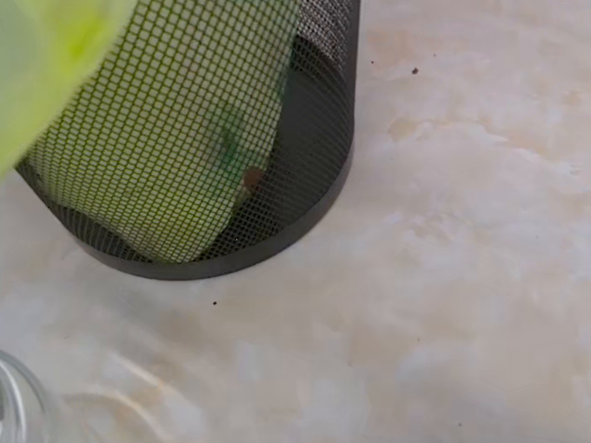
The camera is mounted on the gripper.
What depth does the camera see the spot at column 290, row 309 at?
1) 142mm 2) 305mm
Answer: 2
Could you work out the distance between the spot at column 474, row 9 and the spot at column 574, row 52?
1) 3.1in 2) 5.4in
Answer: 1
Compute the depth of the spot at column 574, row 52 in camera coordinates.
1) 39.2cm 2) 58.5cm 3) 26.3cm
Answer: 1
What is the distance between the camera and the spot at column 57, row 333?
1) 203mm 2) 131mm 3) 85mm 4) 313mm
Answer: 4
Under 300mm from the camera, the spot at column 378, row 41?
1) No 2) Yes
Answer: 1
